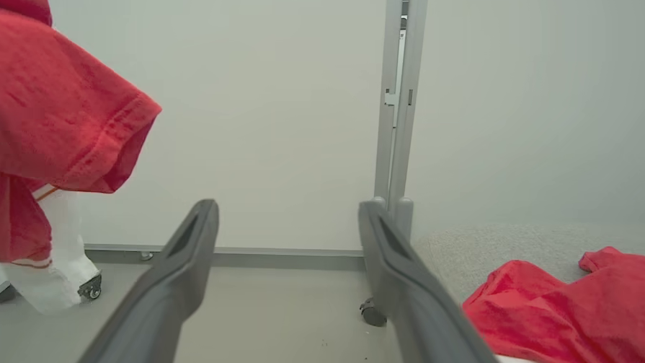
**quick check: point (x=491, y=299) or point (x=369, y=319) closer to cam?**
Point (x=491, y=299)

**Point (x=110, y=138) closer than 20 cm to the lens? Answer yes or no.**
Yes

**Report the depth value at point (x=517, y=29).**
77.5 cm

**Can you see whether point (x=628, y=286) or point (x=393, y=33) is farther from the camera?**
Point (x=393, y=33)

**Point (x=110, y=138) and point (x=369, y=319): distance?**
78.9 cm

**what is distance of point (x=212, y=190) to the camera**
89.0 cm

